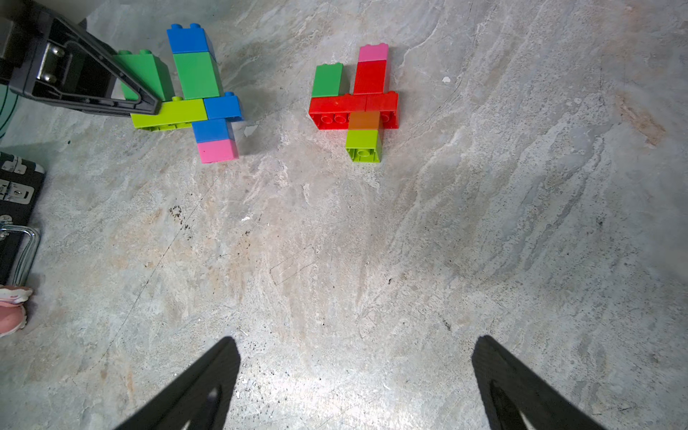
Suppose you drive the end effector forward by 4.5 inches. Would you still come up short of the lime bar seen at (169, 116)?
yes
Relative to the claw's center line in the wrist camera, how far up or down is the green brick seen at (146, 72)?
3.8 inches up in the tool frame.
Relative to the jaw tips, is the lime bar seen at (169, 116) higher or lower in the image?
The lime bar seen at (169, 116) is higher in the image.
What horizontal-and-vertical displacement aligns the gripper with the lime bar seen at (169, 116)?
7.2 inches left and 2.4 inches up to line up with the lime bar seen at (169, 116).
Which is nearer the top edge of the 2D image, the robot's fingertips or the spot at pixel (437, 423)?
The robot's fingertips are closer to the top edge than the spot at pixel (437, 423).
